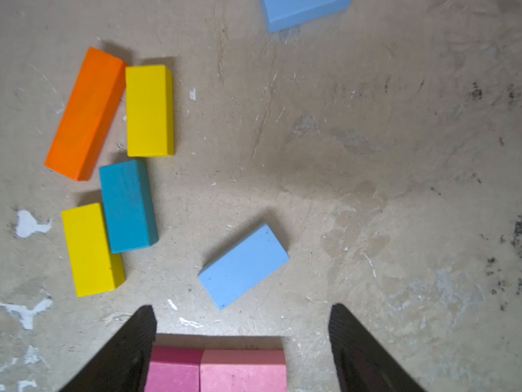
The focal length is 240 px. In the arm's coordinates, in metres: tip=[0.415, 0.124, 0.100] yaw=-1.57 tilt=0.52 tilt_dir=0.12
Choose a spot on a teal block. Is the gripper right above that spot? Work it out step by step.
Teal block: at (128, 205)
Where the gripper would land: (247, 266)
Offset right in the picture ≈ -0.085 m
Offset up in the picture ≈ 0.038 m
Picture right, in the arm's axes = (cos(yaw), sin(yaw)) = (cos(-1.57), sin(-1.57)) = (0.001, -1.000)
Picture up, in the arm's axes = (-sin(yaw), cos(yaw)) = (1.000, 0.001)
Move = offset right × picture right + offset up × picture up = -0.085 × (0.001, -1.000) + 0.038 × (1.000, 0.001) = (0.038, 0.085) m
Goal = tip + move = (0.415, 0.124) + (0.038, 0.085) = (0.453, 0.209) m
Length of the move = √(0.038² + 0.085²) = 0.093 m
Lined up (within 0.02 m)? 0.093 ≥ 0.02, so no
